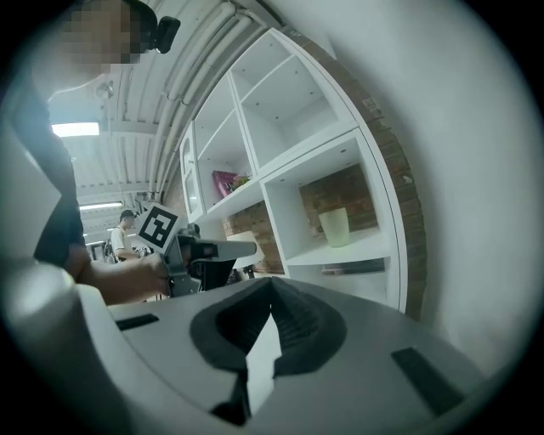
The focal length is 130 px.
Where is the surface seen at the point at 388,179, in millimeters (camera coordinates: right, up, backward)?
(210, 64, -180)

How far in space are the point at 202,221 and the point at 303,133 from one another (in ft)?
2.48

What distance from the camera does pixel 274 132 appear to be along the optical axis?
50.2 centimetres

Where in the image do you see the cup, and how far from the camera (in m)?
[333, 226], 0.310 m

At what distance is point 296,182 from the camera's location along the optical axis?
0.44 metres

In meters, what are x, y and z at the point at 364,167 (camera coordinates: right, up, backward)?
(0.244, 0.126, -0.287)

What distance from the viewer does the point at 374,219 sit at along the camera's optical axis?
1.437 ft

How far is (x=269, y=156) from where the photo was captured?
16.37 inches

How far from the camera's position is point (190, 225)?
217 mm

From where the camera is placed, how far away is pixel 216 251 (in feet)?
0.59

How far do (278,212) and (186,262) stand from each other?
26.7cm

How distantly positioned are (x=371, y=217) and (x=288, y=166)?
1.333 ft

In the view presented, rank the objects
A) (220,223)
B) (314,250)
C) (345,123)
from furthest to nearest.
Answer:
(220,223) > (314,250) > (345,123)

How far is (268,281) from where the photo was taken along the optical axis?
100 mm

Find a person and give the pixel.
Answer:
(127, 234)

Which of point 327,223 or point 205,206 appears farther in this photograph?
point 205,206

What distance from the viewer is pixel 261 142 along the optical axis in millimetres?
403

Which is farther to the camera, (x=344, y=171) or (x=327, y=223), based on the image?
(x=344, y=171)

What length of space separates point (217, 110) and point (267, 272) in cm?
110.3
